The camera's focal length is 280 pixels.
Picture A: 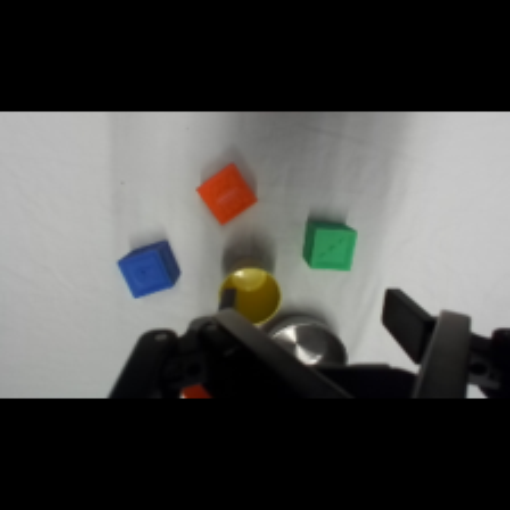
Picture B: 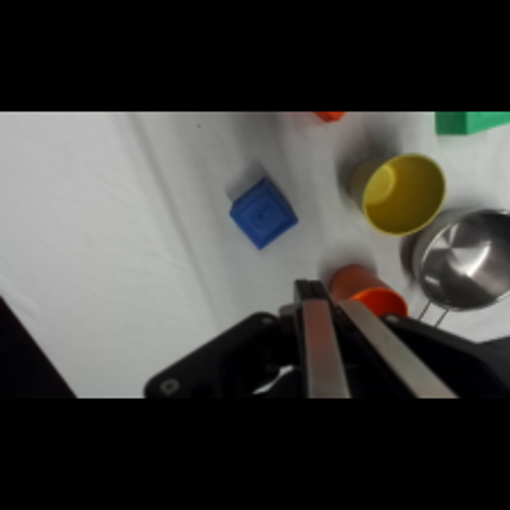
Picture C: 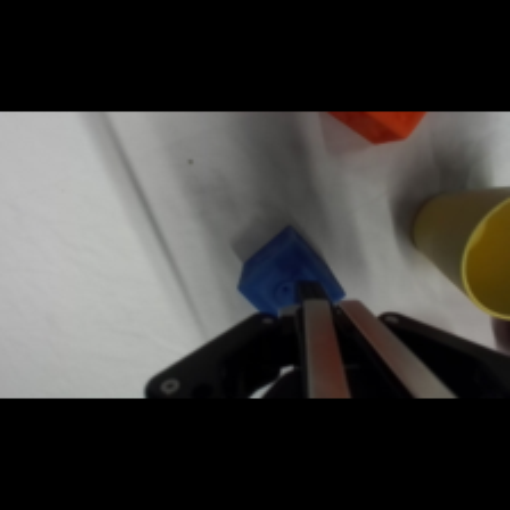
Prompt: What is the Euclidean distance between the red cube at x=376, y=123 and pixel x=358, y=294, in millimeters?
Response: approx. 144 millimetres

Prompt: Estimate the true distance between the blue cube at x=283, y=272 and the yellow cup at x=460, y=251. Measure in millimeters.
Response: approx. 107 millimetres

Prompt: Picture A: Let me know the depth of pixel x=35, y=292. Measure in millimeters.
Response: approx. 415 millimetres

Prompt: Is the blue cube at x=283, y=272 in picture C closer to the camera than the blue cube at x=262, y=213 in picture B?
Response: yes

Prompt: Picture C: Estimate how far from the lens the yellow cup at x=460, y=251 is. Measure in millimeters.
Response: approx. 160 millimetres

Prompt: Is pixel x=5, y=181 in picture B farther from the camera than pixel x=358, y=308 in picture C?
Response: yes

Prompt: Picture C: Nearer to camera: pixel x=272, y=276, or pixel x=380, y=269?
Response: pixel x=272, y=276

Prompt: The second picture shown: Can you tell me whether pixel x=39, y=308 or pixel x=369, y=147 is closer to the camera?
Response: pixel x=369, y=147

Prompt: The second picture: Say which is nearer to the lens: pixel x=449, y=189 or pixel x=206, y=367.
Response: pixel x=206, y=367

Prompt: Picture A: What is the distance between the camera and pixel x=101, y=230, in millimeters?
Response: approx. 395 millimetres

